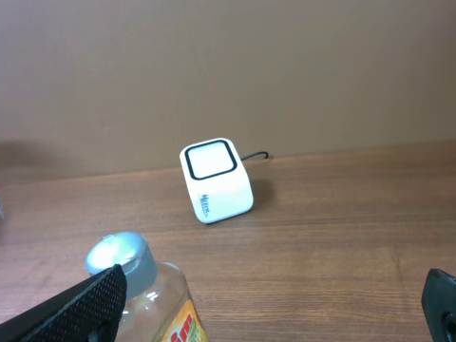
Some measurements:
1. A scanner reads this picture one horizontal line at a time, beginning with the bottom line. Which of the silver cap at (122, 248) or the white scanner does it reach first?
the silver cap
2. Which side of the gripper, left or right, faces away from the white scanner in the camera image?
right
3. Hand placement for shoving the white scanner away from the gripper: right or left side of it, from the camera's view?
right
